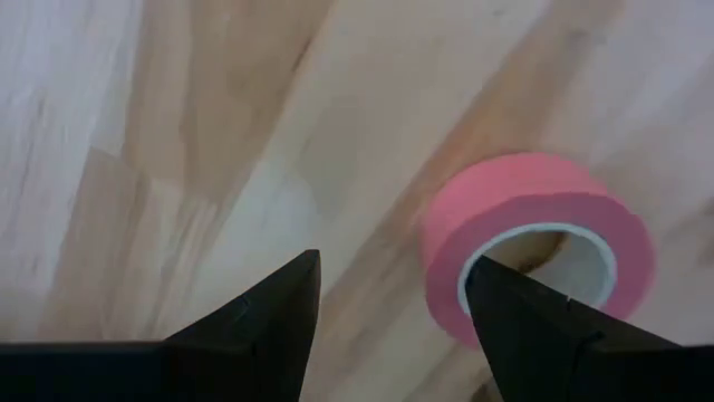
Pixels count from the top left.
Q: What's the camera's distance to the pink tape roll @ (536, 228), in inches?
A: Around 3.5in
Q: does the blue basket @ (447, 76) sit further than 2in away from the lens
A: I can't find the blue basket in this picture.
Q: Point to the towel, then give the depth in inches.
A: I can't find the towel in this picture.
